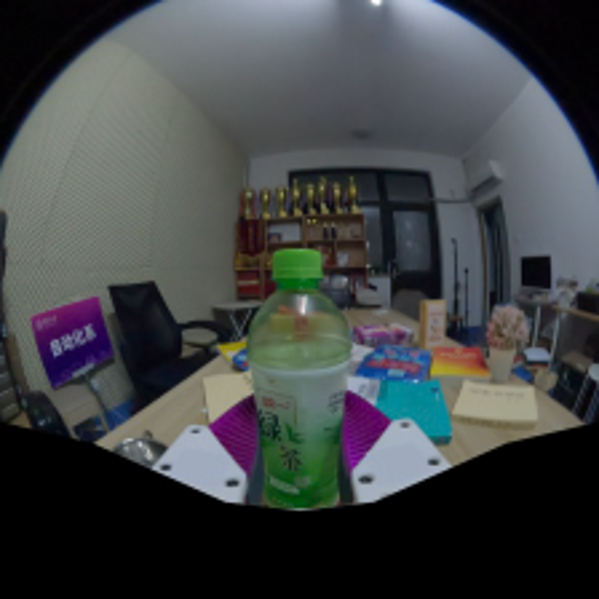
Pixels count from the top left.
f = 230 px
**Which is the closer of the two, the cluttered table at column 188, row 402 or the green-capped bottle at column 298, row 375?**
green-capped bottle

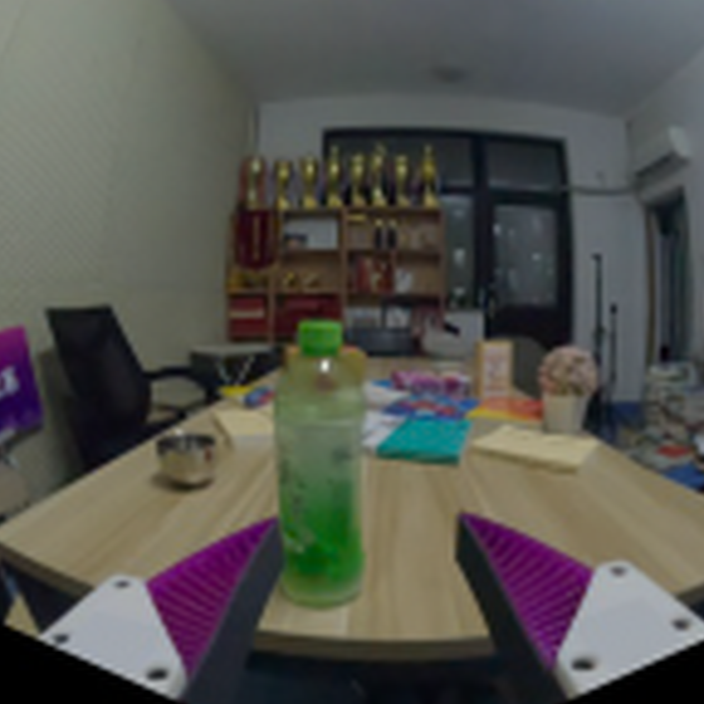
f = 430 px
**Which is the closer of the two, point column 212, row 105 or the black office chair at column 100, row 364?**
black office chair at column 100, row 364

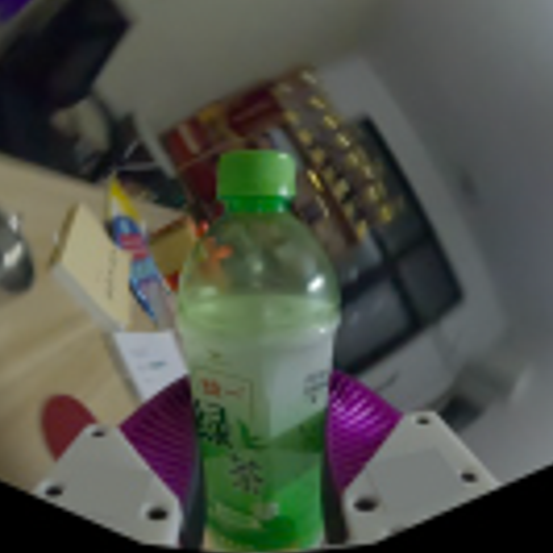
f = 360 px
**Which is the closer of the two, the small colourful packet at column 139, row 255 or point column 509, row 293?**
small colourful packet at column 139, row 255

